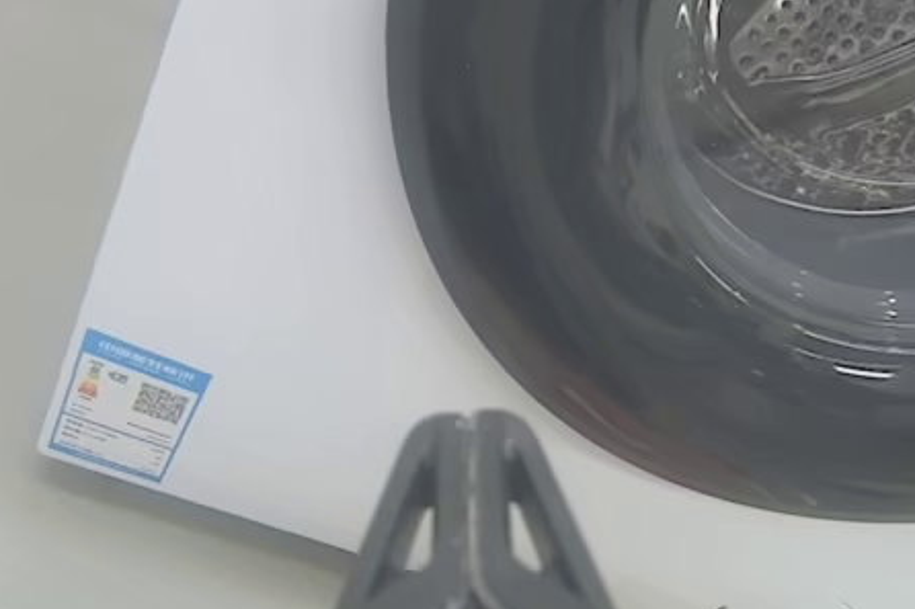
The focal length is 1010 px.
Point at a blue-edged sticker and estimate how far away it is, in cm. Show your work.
Position in the image: (128, 402)
Opposite edges: (64, 388), (185, 434)
Span in the image = √((185 - 64)² + (434 - 388)²) = 129 px
True span ≈ 6.9 cm
Distance from the camera = focal length × true span / span in the image = 1010 × 6.9 / 129 = 54.0 cm
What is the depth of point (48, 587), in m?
0.56
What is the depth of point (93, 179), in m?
0.80
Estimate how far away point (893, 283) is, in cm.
47.1
